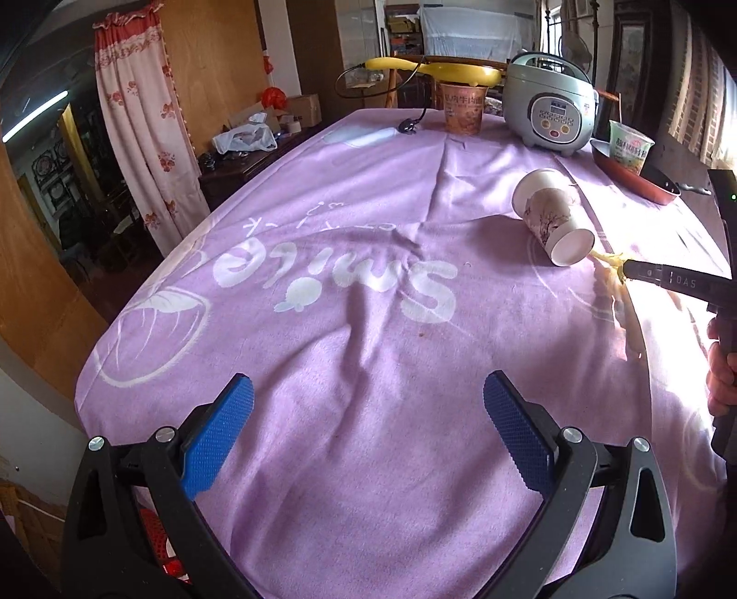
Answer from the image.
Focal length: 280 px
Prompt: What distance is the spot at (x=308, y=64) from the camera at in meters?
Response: approx. 1.74 m

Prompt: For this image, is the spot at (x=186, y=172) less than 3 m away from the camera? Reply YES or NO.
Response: YES

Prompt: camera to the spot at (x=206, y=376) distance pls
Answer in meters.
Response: approx. 0.18 m

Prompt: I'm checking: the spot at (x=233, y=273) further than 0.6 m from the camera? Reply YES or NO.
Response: NO

